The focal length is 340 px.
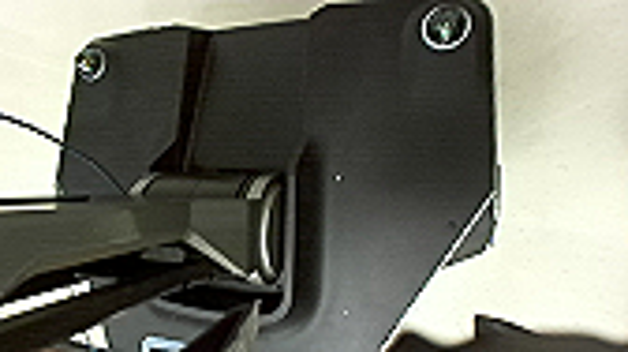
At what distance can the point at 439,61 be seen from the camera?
0.400m

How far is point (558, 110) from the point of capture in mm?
602

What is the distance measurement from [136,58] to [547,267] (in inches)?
30.62

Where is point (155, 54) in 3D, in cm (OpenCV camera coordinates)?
(-24.5, -18.9, 52.3)

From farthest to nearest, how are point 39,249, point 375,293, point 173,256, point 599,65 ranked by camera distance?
point 599,65, point 375,293, point 173,256, point 39,249

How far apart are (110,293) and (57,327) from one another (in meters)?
0.037

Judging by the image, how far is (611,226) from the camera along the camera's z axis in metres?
0.575

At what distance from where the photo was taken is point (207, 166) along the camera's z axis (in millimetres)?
496

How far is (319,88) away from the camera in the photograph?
16.92 inches

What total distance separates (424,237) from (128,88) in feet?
1.592

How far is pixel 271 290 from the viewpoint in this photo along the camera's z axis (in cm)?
42.5

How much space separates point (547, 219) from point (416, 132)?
379 mm

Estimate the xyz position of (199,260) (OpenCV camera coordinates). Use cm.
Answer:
(-10.1, 7.5, 30.1)

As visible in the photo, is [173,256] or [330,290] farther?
[330,290]

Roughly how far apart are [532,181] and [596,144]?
0.119 meters

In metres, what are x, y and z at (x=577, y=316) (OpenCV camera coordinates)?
(0.454, 0.242, 0.579)

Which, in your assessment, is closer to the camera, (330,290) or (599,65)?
(330,290)

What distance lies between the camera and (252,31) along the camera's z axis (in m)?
0.533

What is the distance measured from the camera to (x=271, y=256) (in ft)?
1.170

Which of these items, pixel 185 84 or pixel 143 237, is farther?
pixel 185 84

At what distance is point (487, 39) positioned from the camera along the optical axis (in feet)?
1.280

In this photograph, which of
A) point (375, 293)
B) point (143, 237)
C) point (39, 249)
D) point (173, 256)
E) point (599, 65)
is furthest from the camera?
point (599, 65)

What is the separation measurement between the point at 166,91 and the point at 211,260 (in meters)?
0.311
